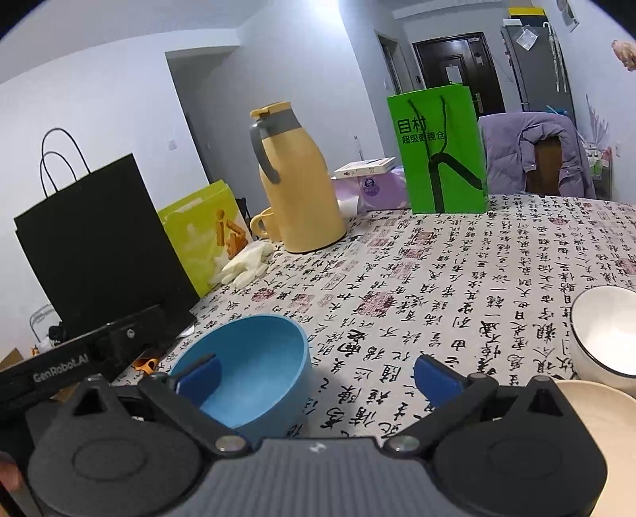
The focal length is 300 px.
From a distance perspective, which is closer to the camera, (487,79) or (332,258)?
(332,258)

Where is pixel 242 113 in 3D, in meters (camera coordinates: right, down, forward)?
(-0.988, -2.237, 3.259)

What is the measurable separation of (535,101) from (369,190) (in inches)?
108.14

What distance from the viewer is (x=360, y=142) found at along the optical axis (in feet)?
9.04

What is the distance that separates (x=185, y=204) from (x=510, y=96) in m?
4.86

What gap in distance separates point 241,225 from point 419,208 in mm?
428

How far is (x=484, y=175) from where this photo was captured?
0.55 m

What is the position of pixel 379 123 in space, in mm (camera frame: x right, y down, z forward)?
(607, -1654, 2619)

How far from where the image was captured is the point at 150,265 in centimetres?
48.7

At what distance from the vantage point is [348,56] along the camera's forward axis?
223.3cm

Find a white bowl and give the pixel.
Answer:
(608, 334)

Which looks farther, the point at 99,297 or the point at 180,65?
the point at 180,65

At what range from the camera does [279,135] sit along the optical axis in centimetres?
52.6

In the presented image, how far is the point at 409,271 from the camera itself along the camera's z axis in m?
0.45

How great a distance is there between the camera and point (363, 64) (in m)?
2.33

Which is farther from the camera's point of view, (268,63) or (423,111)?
(268,63)

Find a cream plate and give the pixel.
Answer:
(596, 418)

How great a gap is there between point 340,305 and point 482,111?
4.86 m

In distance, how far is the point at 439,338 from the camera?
1.010ft
